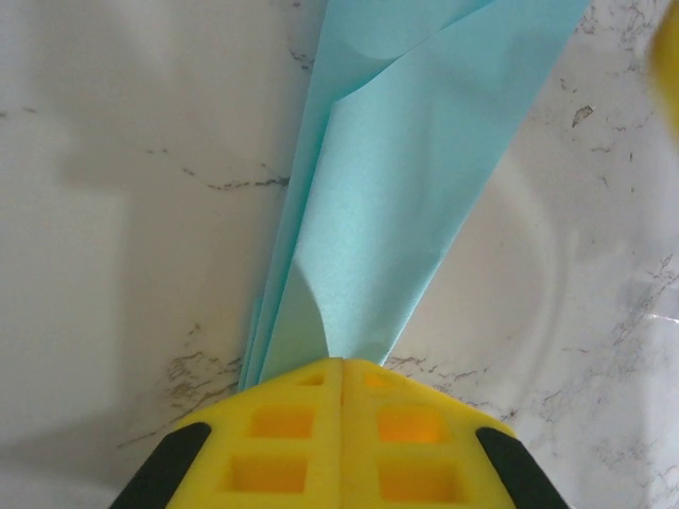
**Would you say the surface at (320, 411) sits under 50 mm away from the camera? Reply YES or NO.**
NO

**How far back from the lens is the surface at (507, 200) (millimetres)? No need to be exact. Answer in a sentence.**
The surface at (507, 200) sits about 123 mm away.

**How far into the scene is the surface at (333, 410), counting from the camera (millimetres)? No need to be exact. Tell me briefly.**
Somewhere near 68 mm.

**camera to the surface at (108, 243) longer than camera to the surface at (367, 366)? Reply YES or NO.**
NO

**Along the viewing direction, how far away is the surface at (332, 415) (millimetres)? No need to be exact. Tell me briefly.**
About 66 mm from the camera.

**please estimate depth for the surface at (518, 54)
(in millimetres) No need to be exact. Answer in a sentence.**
It's 110 mm away.

